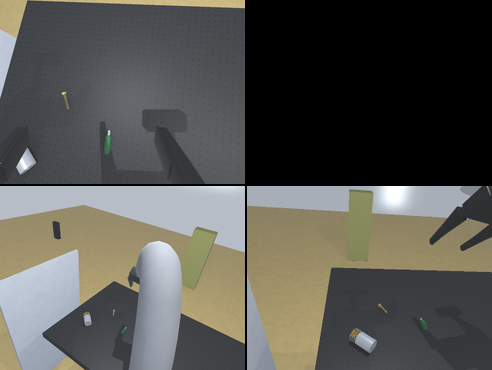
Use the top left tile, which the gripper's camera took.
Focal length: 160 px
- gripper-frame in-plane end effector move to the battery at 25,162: 0.155 m to the left, 0.203 m down
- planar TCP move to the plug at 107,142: 0.009 m to the right, 0.163 m down
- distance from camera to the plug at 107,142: 0.313 m
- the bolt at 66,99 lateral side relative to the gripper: left
